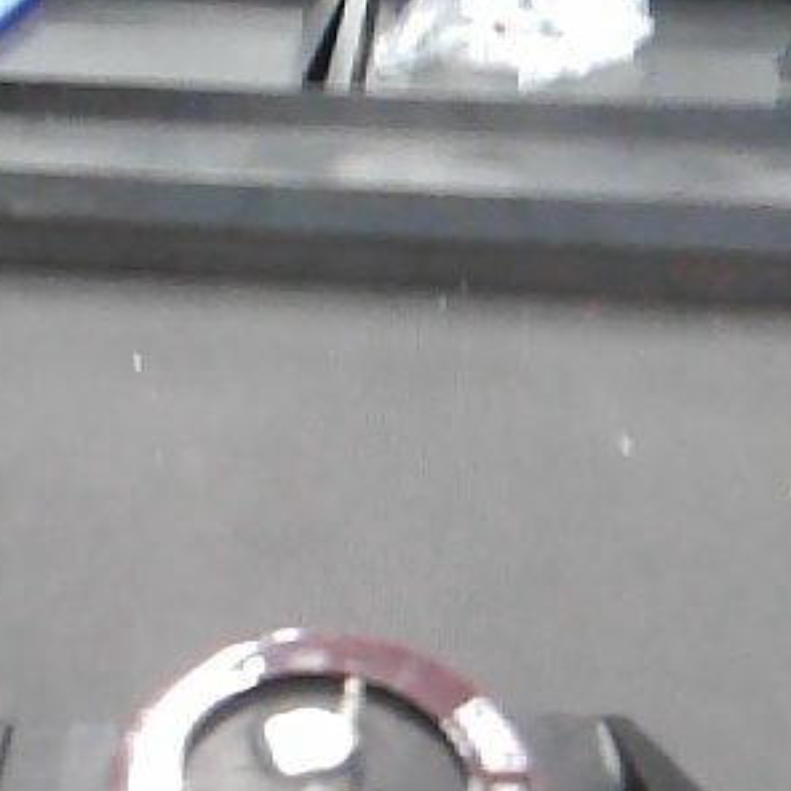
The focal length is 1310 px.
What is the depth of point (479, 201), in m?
0.858
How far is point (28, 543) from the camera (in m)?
0.688
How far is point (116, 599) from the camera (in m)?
0.653
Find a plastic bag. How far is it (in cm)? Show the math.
Location: (501, 12)
Edges: (406, 6), (651, 29)
Apparent size = sqrt((651 - 406)^2 + (29 - 6)^2) = 246 px
True size: about 28.5 cm
Depth = focal length * true size / apparent size = 1310 * 28.5 / 246 = 151.8 cm
